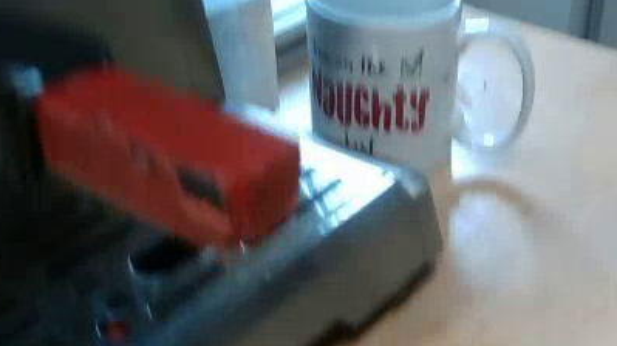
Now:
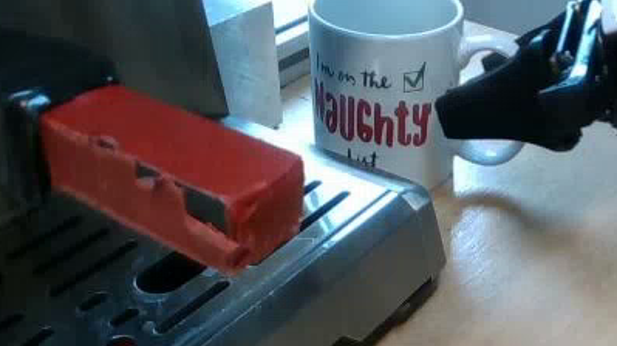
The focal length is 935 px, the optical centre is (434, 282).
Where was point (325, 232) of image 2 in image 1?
[321, 217]
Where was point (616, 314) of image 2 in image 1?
[612, 298]
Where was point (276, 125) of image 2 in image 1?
[273, 110]
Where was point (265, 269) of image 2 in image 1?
[261, 253]
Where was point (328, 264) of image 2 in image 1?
[324, 249]
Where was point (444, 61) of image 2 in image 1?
[443, 46]
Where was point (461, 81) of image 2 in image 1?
[459, 66]
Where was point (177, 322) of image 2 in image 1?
[172, 304]
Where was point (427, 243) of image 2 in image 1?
[425, 228]
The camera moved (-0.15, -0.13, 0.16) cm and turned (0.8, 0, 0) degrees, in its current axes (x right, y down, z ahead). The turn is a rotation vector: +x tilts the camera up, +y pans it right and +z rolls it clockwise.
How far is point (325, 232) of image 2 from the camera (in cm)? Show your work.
Match in image 1: (321, 217)
Lens distortion: small
Corrected for the turn = (321, 217) rotated by (-0.8, 0, 0) degrees = (321, 230)
Disparity in x = 321 − 325 = -4 px, too small to triangulate
Depth ≈ 38.7 cm
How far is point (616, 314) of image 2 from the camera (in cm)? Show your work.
Match in image 1: (612, 298)
Lens distortion: small
Corrected for the turn = (612, 298) rotated by (-0.8, 0, 0) degrees = (612, 311)
Disparity in x = 612 − 616 = -4 px, too small to triangulate
Depth ≈ 44.6 cm
